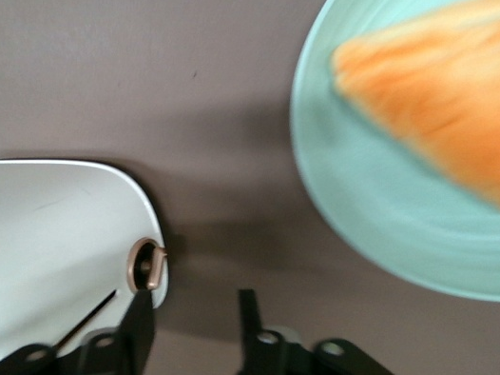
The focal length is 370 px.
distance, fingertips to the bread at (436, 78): 14.2 centimetres.
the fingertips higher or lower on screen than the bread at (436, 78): Lower.
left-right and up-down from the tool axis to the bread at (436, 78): 10.3 centimetres to the right and 9.6 centimetres up.
